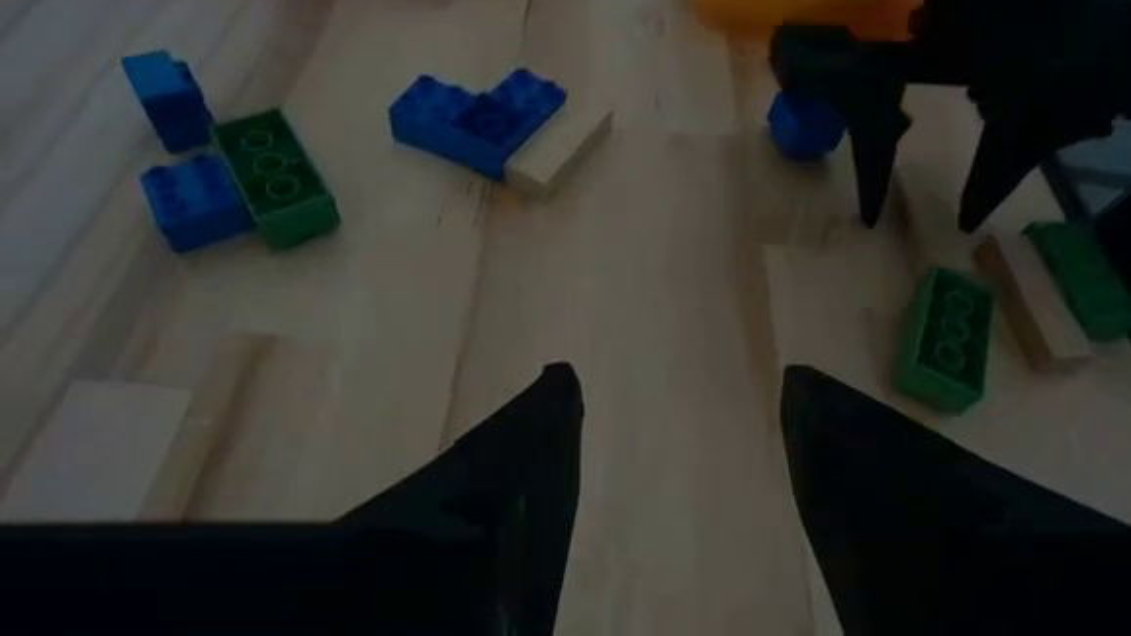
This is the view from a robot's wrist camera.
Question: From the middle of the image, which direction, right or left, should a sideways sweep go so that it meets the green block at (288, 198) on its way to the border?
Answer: left

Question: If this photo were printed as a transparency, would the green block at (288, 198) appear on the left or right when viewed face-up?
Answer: left

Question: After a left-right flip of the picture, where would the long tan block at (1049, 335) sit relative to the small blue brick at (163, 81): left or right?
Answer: left

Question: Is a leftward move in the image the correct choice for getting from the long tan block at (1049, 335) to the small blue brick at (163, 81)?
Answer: yes

